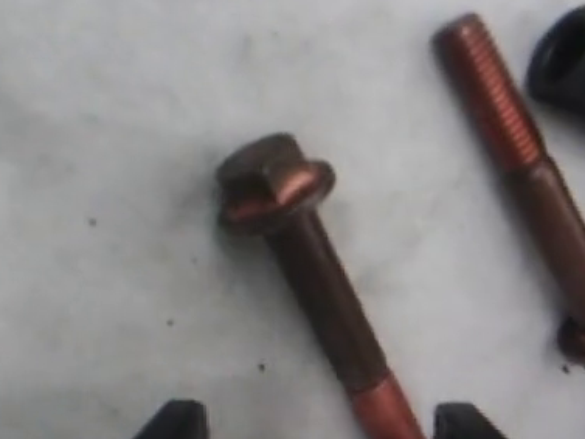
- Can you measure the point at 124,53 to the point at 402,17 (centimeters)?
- Just about 4.7 cm.
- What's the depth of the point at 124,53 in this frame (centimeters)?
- The depth is 12.0 cm.
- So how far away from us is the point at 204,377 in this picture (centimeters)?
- Its depth is about 13.6 cm.
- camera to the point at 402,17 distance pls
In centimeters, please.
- Around 13.1 cm.
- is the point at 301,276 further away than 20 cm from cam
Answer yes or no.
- no
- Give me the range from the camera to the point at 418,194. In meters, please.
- Its depth is about 0.140 m.
